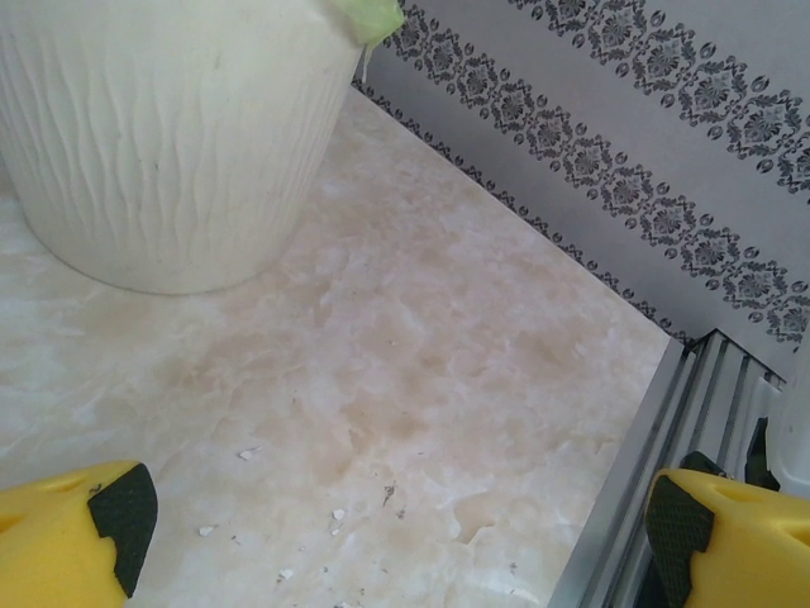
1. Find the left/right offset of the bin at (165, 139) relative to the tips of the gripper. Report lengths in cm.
12.7 cm left
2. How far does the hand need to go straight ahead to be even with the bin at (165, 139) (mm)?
about 208 mm
